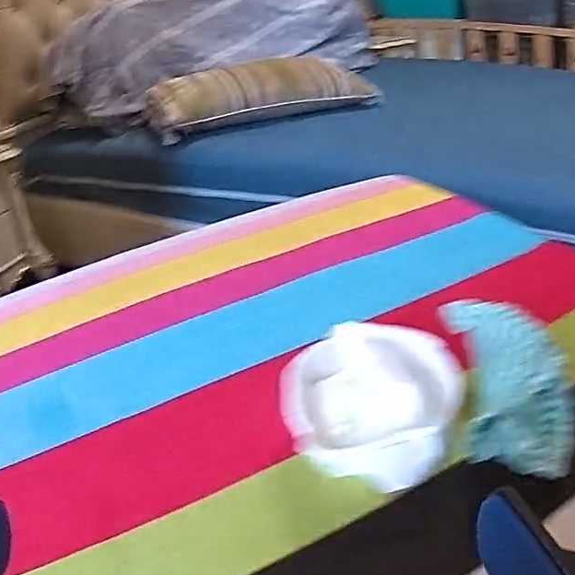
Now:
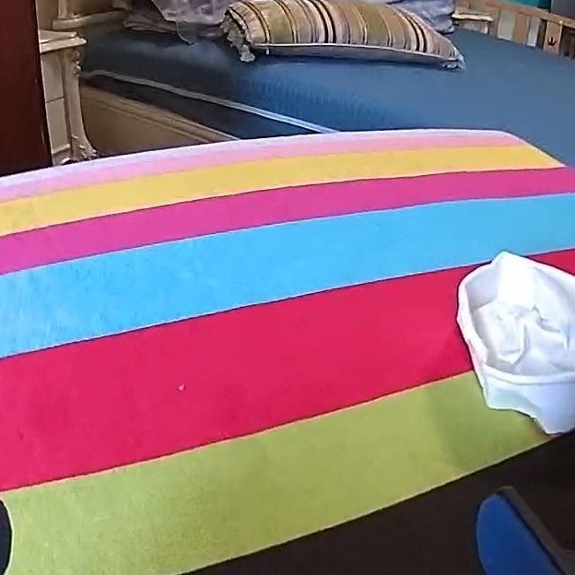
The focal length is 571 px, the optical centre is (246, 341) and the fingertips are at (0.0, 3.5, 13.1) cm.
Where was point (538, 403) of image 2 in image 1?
[363, 470]
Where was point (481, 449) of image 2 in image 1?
[320, 519]
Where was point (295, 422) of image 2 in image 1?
[149, 522]
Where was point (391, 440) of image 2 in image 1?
[230, 526]
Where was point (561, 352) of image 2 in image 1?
[389, 414]
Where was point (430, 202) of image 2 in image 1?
[304, 275]
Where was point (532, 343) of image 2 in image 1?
[361, 410]
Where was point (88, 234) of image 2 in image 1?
out of view
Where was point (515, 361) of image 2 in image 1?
[344, 433]
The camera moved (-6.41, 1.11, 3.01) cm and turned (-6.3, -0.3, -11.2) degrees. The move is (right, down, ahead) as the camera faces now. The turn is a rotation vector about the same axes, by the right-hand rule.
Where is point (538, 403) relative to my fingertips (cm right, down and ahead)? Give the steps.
Match in image 1: (363, 470)
Lens distortion: too large to triangulate
Depth by eye ≈ 18.2 cm
Right of the camera ≈ 10.3 cm
Down from the camera ≈ 2.2 cm
From the fingertips = (right, down, depth) − fingertips = (10.3, 2.2, 18.2) − (0.0, 3.5, 13.1) = (10.3, -1.3, 5.1) cm
Is that point where the fingertips would close? no
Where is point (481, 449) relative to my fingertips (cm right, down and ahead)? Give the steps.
Match in image 1: (320, 519)
Lens distortion: too large to triangulate
Depth by eye ≈ 18.6 cm
Right of the camera ≈ 8.2 cm
Down from the camera ≈ 3.8 cm
From the fingertips = (right, down, depth) − fingertips = (8.2, 3.8, 18.6) − (0.0, 3.5, 13.1) = (8.2, 0.3, 5.5) cm
Is that point where the fingertips would close? no
